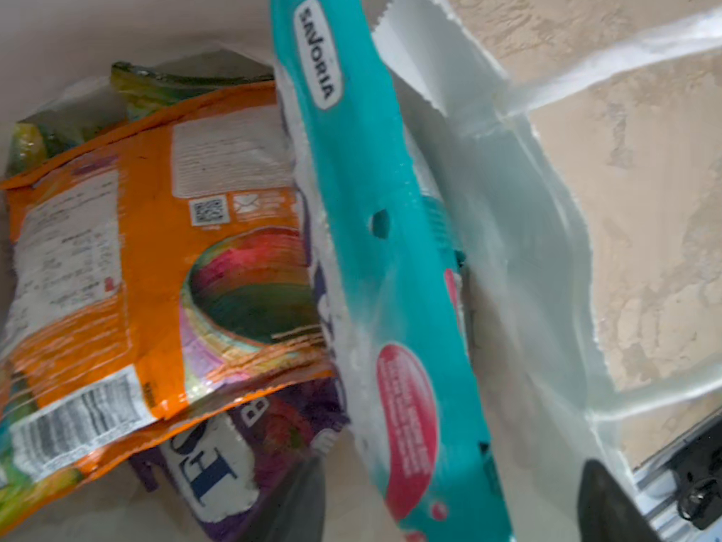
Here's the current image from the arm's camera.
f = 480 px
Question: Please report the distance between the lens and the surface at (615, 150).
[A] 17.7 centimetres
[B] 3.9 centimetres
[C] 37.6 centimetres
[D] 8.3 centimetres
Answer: C

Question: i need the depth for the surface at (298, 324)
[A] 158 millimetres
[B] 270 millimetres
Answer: A

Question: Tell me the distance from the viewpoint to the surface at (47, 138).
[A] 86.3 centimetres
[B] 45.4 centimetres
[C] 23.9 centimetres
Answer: C

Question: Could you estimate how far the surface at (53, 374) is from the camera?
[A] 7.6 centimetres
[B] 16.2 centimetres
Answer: B

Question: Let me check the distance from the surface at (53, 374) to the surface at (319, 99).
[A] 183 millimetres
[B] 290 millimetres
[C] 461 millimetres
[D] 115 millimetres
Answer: D

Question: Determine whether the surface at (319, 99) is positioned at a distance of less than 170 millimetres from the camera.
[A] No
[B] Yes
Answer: B

